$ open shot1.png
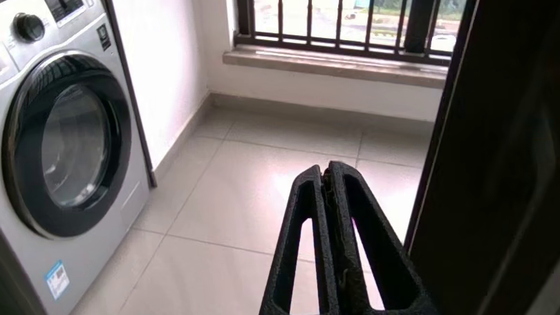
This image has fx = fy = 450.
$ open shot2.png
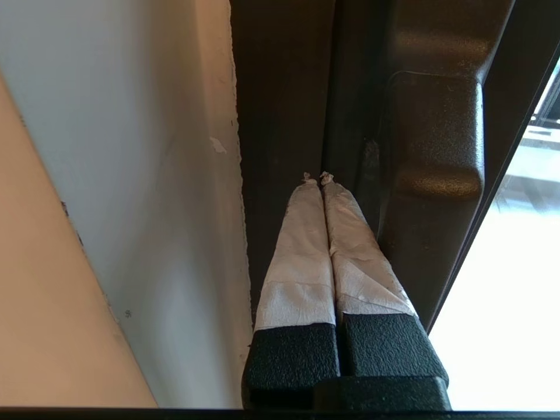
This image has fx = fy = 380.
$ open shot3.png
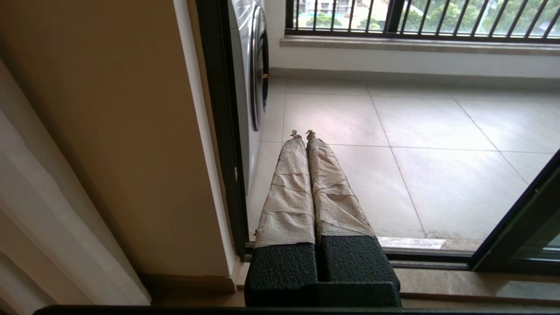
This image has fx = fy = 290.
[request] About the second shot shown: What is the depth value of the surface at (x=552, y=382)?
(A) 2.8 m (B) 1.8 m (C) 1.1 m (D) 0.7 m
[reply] C
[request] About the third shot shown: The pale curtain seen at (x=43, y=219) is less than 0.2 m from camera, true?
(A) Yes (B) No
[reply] B
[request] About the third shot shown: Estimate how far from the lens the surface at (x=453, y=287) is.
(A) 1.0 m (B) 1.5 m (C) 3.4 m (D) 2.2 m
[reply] A
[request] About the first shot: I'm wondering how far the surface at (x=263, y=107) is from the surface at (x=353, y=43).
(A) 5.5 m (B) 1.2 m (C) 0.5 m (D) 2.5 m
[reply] C
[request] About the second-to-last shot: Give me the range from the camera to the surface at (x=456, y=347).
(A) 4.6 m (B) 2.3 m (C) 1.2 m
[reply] C
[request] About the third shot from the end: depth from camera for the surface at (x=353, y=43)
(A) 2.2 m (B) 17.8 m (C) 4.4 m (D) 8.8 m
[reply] A
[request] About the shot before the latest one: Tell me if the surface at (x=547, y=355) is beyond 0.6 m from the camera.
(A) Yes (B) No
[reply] A
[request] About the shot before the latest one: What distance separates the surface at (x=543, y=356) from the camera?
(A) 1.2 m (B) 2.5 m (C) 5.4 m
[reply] A
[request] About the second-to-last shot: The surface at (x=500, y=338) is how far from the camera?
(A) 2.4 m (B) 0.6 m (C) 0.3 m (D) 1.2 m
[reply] D
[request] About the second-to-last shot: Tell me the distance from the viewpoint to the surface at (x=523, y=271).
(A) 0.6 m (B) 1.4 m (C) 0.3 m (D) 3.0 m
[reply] B
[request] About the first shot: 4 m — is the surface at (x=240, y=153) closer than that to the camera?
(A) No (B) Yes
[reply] B
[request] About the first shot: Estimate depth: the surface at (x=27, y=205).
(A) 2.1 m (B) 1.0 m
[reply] B
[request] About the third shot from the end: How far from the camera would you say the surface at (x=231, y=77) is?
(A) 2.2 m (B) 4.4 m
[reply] A
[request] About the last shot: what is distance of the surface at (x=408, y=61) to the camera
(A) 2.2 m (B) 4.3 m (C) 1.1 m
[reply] A
